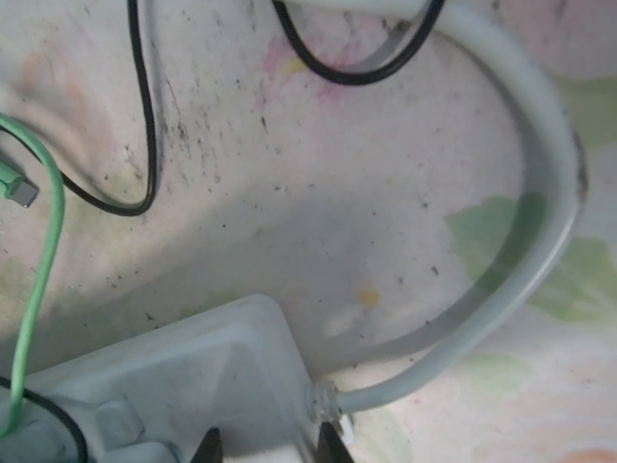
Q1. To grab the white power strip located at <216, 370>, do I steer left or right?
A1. Left

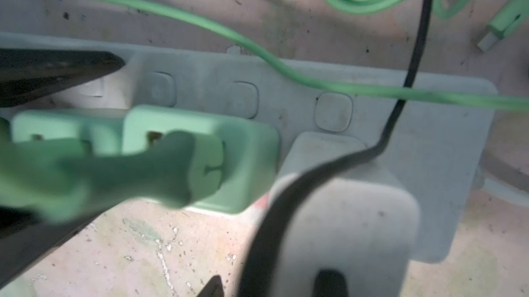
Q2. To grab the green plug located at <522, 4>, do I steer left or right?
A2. Right

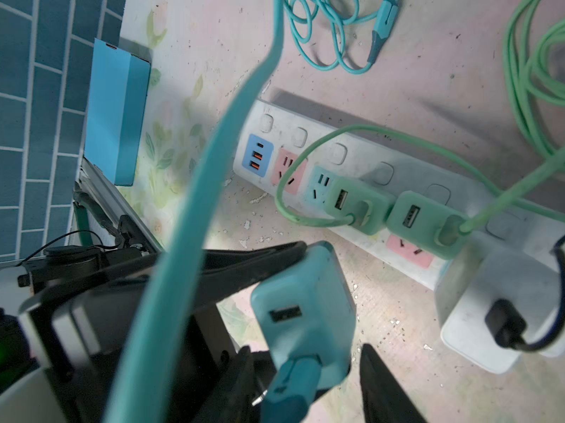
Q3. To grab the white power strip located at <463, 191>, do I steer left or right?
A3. Right

